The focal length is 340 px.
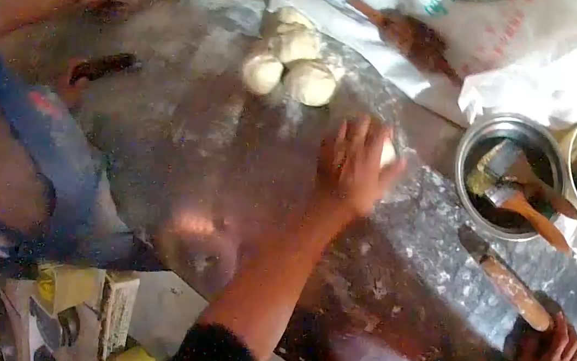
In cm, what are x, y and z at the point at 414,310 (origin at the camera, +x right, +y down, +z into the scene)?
(17.5, 18.5, 42.8)

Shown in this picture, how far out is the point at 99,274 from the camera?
3.621ft

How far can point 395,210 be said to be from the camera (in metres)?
0.454

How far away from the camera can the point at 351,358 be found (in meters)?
0.441

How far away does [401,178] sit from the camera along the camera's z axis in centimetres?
45.7

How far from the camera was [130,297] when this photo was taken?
4.053ft

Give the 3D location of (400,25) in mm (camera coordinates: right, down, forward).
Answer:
(151, -232, 434)

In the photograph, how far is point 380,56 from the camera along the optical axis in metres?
0.470

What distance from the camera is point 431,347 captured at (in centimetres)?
41.2

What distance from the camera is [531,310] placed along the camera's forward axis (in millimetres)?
353

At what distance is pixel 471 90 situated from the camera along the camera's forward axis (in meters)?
0.361

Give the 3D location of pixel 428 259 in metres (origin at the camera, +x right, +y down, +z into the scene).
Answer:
(0.196, 0.111, 0.435)

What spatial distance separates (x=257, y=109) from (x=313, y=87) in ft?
0.343
